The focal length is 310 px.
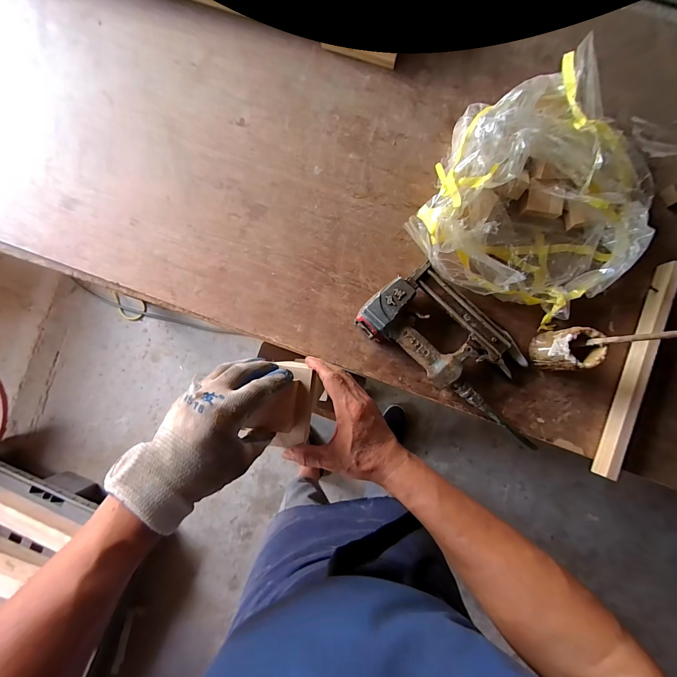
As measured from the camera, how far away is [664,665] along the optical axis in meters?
1.06

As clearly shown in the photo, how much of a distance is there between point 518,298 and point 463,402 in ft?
0.66

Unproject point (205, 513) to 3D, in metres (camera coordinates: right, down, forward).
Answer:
(-0.524, 0.690, 1.233)

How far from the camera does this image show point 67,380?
1286mm

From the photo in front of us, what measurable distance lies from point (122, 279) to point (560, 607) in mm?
737

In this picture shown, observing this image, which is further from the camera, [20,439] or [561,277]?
[20,439]

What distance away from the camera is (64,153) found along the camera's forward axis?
1.967ft

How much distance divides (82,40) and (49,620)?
0.93 m

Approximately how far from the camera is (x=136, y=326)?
1.28 meters

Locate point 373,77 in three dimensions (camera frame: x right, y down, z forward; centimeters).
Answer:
(6.5, -49.1, 59.0)

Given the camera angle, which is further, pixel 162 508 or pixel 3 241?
pixel 3 241

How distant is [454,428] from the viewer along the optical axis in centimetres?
120.3

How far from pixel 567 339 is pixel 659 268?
254 mm

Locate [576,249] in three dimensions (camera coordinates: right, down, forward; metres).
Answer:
(0.420, -0.157, 0.552)

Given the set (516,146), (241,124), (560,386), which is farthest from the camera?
(241,124)

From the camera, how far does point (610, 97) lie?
0.57 m

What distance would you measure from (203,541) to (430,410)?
1.03 meters

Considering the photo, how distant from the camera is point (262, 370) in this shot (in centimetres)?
34.5

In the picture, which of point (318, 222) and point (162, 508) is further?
point (318, 222)

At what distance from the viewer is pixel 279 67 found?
1.960ft

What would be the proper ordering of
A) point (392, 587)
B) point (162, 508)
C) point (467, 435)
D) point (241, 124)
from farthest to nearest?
point (467, 435) > point (241, 124) > point (392, 587) > point (162, 508)

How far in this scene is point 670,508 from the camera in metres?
1.01

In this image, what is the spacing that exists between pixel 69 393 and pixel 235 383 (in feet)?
4.63
